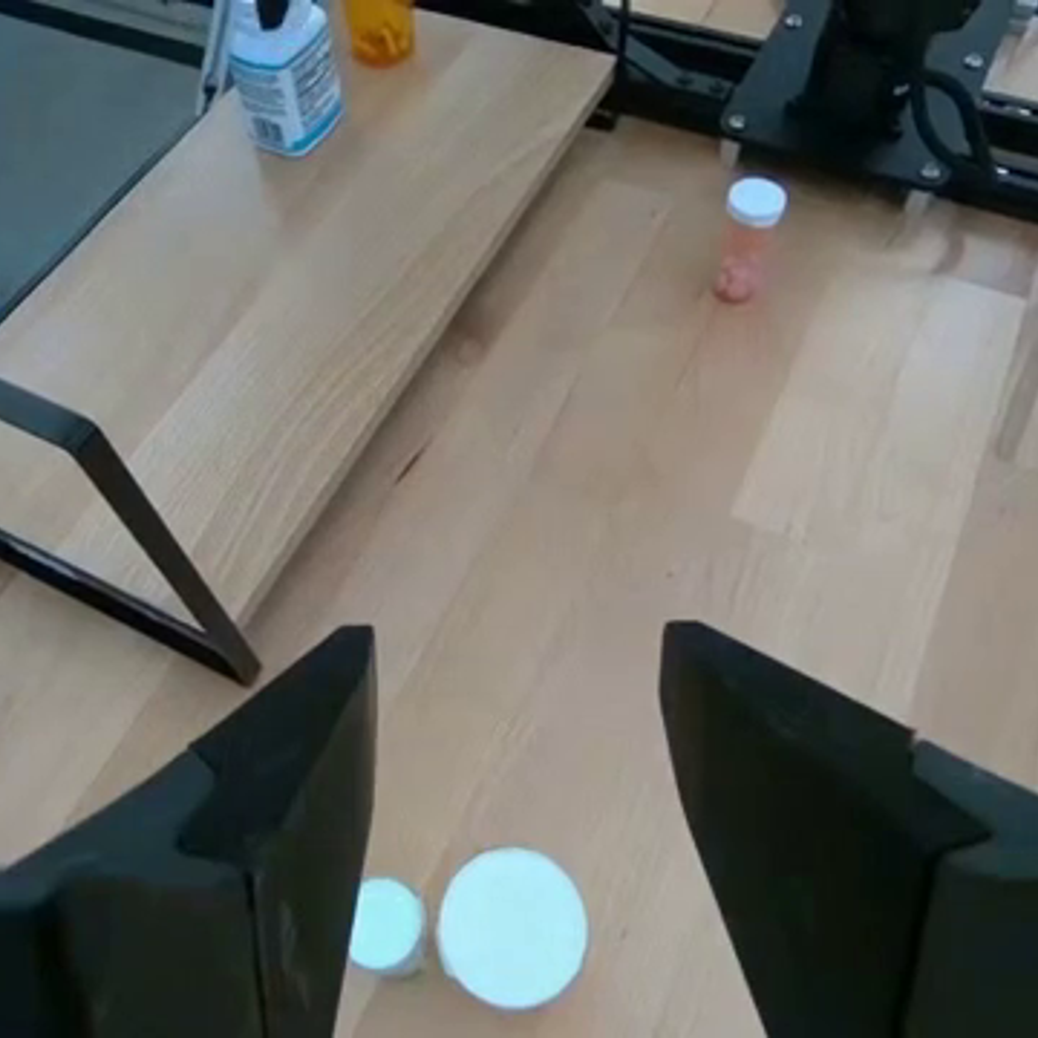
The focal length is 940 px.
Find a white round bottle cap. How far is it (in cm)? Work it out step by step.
Position in the image: (511, 912)
Edges: (439, 929), (586, 929)
Size in the image = 586 - 439 = 147 px
Real size ≈ 4.4 cm
Distance from the camera = focal length * real size / size in the image = 940 * 4.4 / 147 = 28.1 cm
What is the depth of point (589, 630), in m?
0.402
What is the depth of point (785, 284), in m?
0.498
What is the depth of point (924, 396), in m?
0.453
